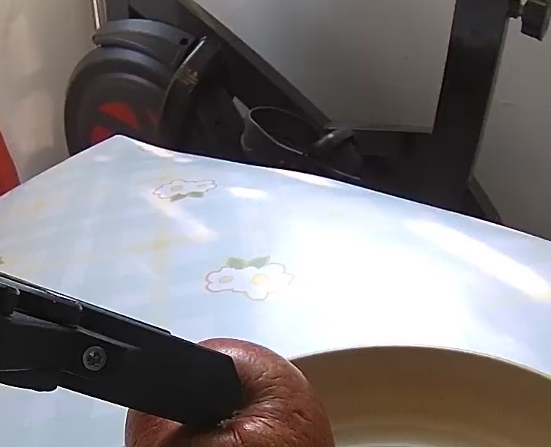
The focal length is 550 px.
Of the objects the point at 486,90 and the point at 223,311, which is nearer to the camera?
the point at 223,311

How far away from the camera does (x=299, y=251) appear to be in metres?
0.308

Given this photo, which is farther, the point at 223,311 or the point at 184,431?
the point at 223,311

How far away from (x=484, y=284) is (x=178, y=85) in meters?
0.670

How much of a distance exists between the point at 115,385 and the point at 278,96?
0.715 meters

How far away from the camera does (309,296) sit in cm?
27.0

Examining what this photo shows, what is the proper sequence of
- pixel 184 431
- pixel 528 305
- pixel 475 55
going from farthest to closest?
1. pixel 475 55
2. pixel 528 305
3. pixel 184 431

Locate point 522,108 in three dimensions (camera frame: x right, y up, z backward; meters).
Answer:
(0.408, 0.207, -0.860)

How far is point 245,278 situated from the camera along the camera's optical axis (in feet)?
0.954

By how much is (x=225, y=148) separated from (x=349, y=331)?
65.4 centimetres

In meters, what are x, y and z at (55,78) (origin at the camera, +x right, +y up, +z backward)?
(-0.477, 0.343, -1.166)

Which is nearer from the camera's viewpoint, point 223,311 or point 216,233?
point 223,311

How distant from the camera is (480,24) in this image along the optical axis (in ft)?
1.891

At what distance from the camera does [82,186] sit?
45.1 cm

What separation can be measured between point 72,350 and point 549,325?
0.212 m

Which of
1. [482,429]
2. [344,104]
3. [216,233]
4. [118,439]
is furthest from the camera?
[344,104]

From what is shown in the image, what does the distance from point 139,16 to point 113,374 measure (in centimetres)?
88.2

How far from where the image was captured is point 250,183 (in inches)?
15.73

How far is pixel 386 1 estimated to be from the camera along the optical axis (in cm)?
92.0

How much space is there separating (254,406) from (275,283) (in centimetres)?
16.6

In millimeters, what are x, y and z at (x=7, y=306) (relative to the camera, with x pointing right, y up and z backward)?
(-41, -12, -79)

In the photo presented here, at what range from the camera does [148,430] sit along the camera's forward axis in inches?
4.59

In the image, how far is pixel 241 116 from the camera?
2.931 feet
